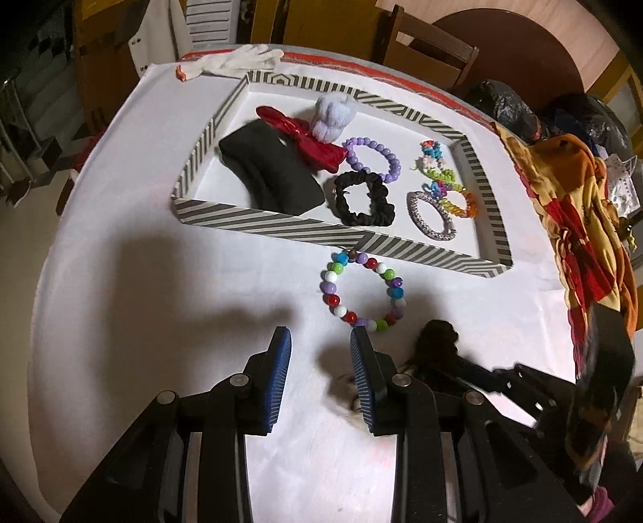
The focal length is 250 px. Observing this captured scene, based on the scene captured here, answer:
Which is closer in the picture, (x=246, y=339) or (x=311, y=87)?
(x=246, y=339)

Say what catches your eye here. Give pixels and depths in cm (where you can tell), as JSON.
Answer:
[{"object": "silvery braided bracelet", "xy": [430, 215]}, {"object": "pale lilac scrunchie", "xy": [336, 116], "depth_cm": 20.1}, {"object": "black scrunchie", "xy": [363, 197], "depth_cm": 23.1}, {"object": "purple bead bracelet", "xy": [372, 159]}, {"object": "black cloth", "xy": [273, 173], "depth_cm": 18.0}, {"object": "striped tray", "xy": [281, 231], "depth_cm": 18.4}]

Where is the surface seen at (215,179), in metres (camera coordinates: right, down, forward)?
(-0.098, -0.083, 0.201)

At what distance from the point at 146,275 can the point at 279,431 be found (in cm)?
15.4

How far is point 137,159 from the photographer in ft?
0.625

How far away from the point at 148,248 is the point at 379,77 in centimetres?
50.2

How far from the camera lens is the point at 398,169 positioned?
0.827ft

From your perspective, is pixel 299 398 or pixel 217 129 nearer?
pixel 299 398

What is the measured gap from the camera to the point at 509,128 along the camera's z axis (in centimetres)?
60.2

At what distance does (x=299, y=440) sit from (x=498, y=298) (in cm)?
26.0

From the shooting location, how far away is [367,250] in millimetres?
204

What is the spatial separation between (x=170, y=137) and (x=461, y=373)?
370 mm

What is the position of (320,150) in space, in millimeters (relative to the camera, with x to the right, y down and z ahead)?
(-2, -111, 212)

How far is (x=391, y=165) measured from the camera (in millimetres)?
258

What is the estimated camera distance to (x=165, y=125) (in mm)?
214

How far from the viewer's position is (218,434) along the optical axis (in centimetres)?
5.2

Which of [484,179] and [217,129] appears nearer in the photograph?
[217,129]

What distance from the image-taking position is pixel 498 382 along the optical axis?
146mm
